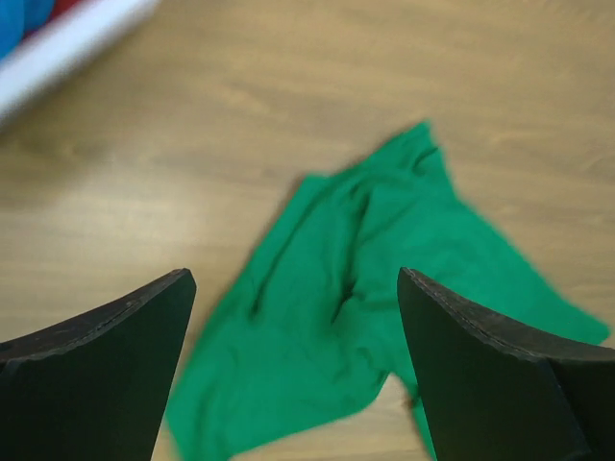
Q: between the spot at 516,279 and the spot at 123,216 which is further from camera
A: spot at 516,279
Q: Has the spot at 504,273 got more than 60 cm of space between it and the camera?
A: No
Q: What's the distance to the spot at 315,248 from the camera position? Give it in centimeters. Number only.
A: 34.6
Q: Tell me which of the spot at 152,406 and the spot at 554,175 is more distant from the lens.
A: spot at 554,175
